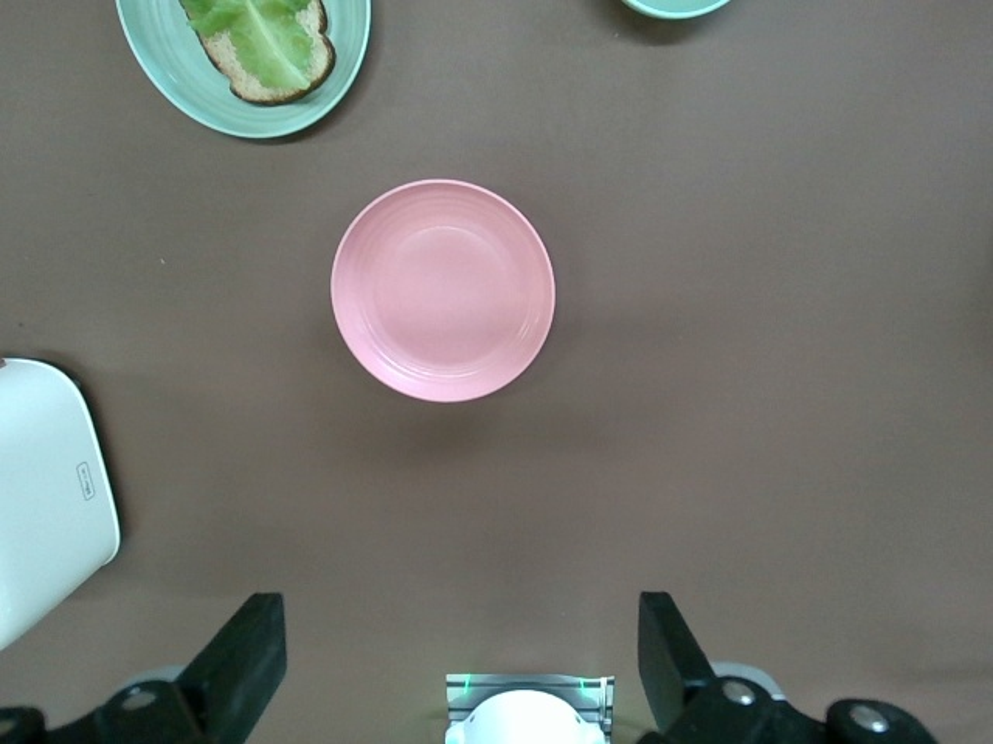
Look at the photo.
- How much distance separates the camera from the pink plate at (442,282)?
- 55.3 centimetres
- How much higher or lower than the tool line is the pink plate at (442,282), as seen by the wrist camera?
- 11.5 centimetres up
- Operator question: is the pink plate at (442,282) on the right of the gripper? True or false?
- False
